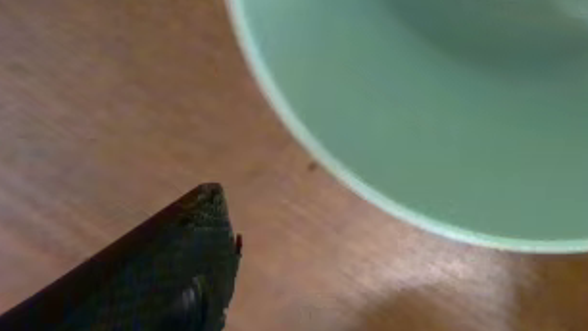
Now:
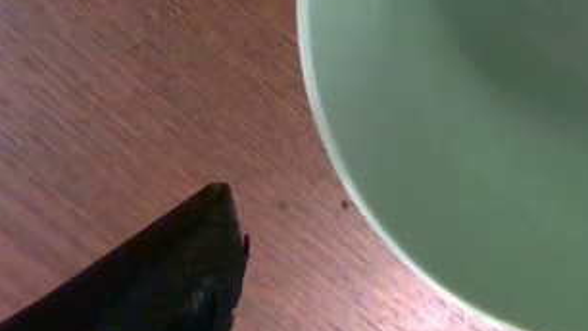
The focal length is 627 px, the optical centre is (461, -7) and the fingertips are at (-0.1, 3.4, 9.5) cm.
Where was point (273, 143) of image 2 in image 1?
[243, 118]
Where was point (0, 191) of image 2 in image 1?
[2, 190]
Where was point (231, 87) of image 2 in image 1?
[199, 71]
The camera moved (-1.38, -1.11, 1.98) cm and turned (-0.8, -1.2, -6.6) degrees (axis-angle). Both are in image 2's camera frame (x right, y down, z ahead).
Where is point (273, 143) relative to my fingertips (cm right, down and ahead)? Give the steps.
Same point in image 1: (243, 118)
Lens distortion: small
Corrected for the turn = (243, 118) rotated by (0.8, 1.2, 6.6) degrees = (246, 83)
Parallax in y = 83 - 143 = -60 px
Pixels from centre = 83 - (-7) = 90 px
Depth = (focal length * move down - pixels from centre * move ahead) / parallax = (627 * (-1.11) - 90 * 1.98) / (-60) = (-695.97 - 178.2) / (-60) = -874.17 / (-60) = 14.6 cm
Right of the camera = (x - centre x) * depth / focal length = (273 - 461) * 14.6 / 627 = -4.4 cm
Down from the camera = (y - centre y) * depth / focal length = (143 - (-7)) * 14.6 / 627 = 3.5 cm
From the fingertips = (right, down, depth) - fingertips = (-4.4, 3.5, 14.6) - (-0.1, 3.4, 9.5) = (-4.3, 0.1, 5.1) cm
Between the fingers? no
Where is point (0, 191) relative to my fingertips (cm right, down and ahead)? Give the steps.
Same point in image 1: (2, 190)
Lens distortion: small
Corrected for the turn = (2, 190) rotated by (0.8, 1.2, 6.6) degrees = (5, 125)
Parallax in y = 125 - 191 = -66 px
Pixels from centre = 125 - (-7) = 132 px
Depth = (focal length * move down - pixels from centre * move ahead) / parallax = (627 * (-1.11) - 132 * 1.98) / (-66) = (-695.97 - 261.36) / (-66) = -957.33 / (-66) = 14.5 cm
Right of the camera = (x - centre x) * depth / focal length = (0 - 461) * 14.5 / 627 = -10.7 cm
Down from the camera = (y - centre y) * depth / focal length = (191 - (-7)) * 14.5 / 627 = 4.6 cm
From the fingertips = (right, down, depth) - fingertips = (-10.7, 4.6, 14.5) - (-0.1, 3.4, 9.5) = (-10.6, 1.2, 5.0) cm
Between the fingers? no
